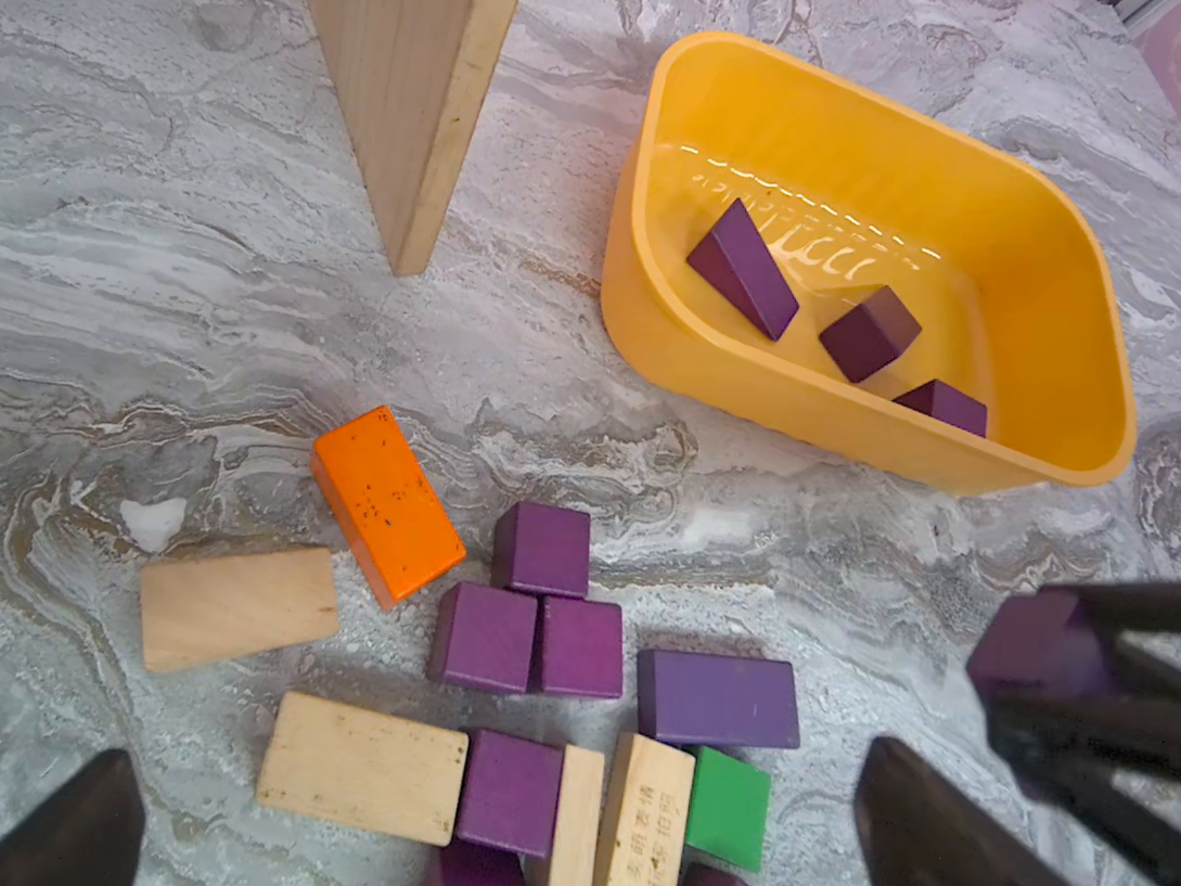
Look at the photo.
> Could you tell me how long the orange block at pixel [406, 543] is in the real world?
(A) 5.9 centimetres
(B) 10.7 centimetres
(A)
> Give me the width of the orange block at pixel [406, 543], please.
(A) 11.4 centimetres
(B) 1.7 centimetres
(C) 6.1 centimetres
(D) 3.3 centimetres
(D)
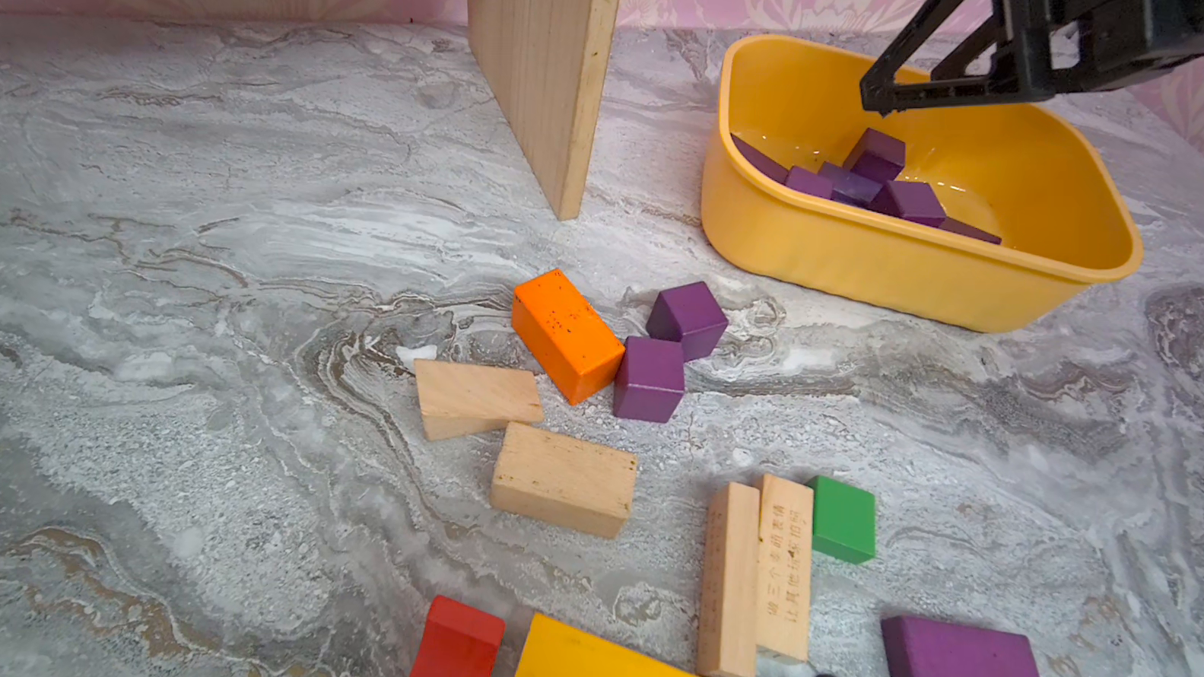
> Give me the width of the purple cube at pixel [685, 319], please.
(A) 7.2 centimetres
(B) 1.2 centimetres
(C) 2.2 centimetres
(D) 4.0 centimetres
(D)
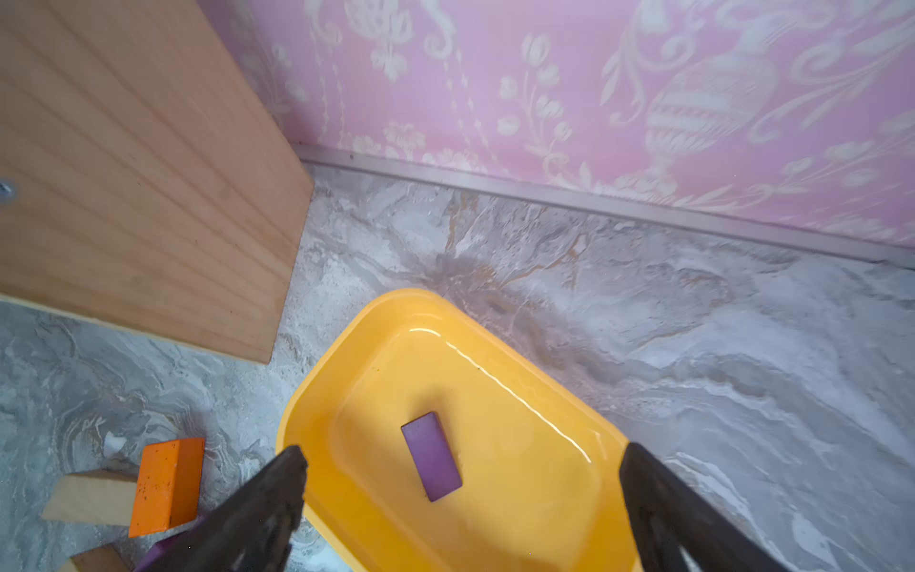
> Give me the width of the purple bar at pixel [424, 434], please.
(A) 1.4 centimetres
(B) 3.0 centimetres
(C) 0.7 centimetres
(B)
